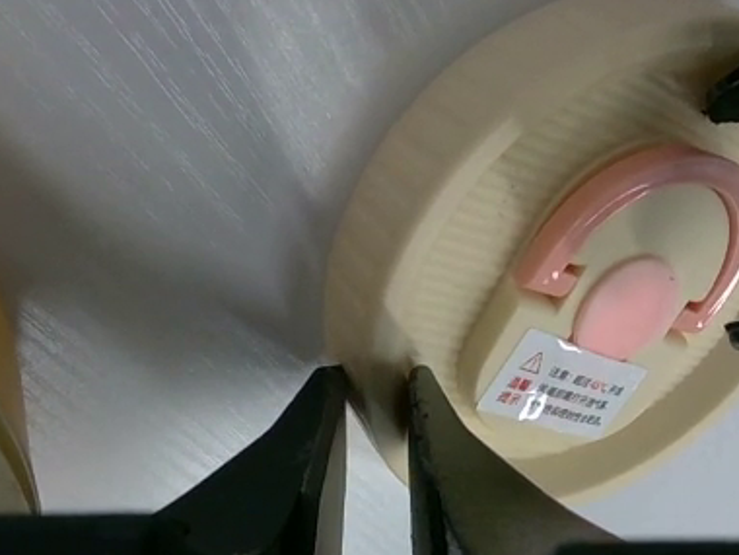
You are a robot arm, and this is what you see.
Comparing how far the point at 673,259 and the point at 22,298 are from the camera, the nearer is the point at 22,298.
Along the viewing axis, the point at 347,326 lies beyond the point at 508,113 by 0.8 inches.
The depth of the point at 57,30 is 4.0 inches.
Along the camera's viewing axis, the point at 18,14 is 3.9 inches out.
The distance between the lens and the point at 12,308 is 4.8 inches.
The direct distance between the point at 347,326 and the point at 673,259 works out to 2.6 inches.
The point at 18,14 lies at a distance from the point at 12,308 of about 1.8 inches.
